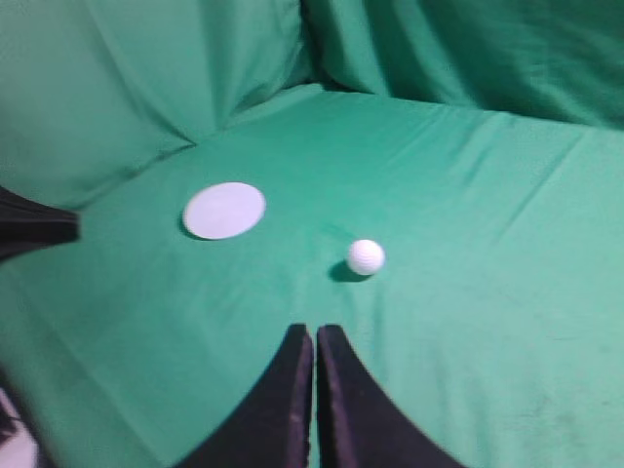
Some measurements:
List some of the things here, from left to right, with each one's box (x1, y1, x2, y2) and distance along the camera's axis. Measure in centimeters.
- white plate: [183, 182, 266, 240]; 71.1 cm
- white ball: [346, 240, 385, 276]; 52.4 cm

